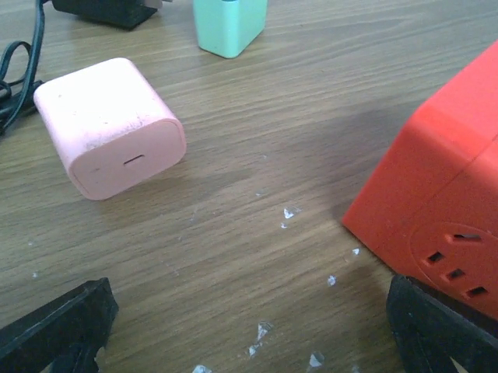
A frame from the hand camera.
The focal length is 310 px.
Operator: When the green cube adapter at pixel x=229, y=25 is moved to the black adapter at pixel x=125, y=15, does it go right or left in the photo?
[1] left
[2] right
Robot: [1]
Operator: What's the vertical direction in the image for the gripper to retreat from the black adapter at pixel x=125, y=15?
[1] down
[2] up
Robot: [1]
